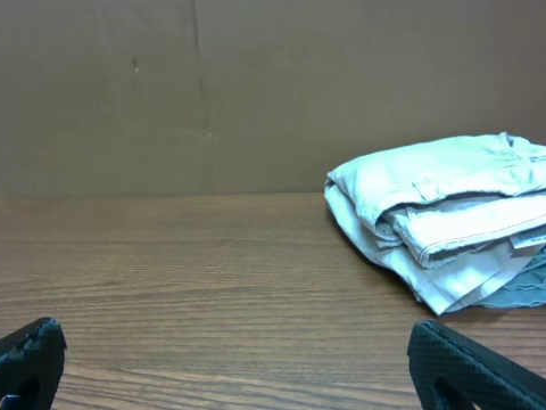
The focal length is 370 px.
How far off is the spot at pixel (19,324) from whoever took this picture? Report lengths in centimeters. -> 36.0
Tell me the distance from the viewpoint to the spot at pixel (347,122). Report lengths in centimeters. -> 58.0
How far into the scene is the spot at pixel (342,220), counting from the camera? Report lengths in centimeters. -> 48.4
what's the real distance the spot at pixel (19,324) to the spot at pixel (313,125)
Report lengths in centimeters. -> 46.7
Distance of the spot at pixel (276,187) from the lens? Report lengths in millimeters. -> 637
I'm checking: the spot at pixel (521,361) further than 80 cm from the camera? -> No
